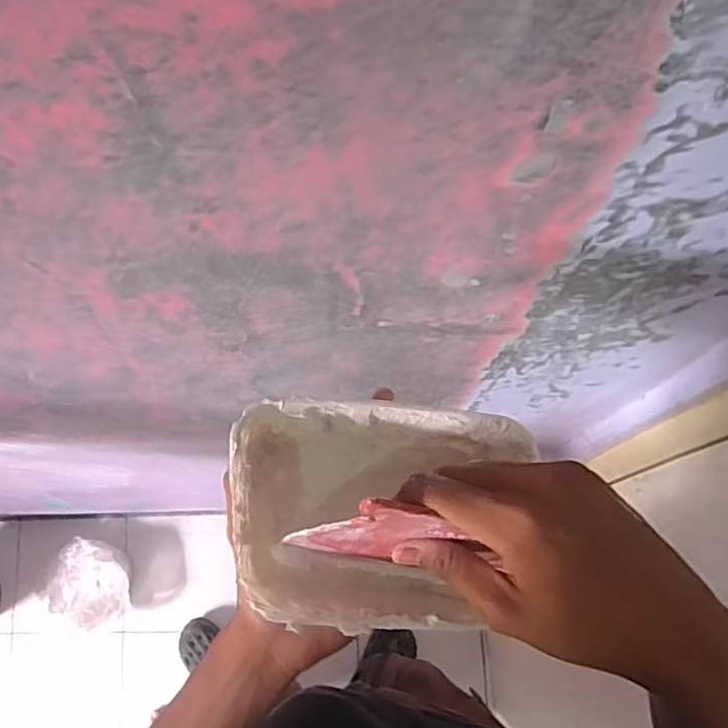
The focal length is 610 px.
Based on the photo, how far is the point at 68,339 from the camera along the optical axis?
50.3cm

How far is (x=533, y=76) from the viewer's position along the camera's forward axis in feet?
0.997

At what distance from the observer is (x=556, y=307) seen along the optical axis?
20.34 inches

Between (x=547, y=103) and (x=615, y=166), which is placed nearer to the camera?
(x=547, y=103)

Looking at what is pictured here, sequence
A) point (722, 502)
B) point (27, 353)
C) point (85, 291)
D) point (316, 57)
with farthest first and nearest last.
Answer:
1. point (722, 502)
2. point (27, 353)
3. point (85, 291)
4. point (316, 57)

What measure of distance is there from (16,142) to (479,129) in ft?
0.731

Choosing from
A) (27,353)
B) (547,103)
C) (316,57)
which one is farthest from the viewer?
(27,353)

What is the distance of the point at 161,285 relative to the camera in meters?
0.429

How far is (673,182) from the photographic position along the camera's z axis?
38.2 centimetres

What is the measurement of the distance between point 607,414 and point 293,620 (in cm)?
59.7

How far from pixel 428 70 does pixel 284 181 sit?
0.302 feet

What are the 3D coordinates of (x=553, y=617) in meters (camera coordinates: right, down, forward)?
(0.078, 0.108, 0.261)

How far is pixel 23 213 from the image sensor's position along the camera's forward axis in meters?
0.343

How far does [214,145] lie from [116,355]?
28.0 cm

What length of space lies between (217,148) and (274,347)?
0.248 m

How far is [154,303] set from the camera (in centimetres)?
45.6

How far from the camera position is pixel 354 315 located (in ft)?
1.640

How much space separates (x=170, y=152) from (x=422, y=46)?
0.412 ft

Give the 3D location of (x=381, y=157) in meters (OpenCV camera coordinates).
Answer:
(0.005, -0.101, 0.341)

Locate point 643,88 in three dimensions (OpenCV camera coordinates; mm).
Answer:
(117, -115, 318)

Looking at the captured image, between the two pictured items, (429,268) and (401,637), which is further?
(401,637)

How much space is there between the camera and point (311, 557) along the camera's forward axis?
1.106 feet

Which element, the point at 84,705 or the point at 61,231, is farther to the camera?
the point at 84,705
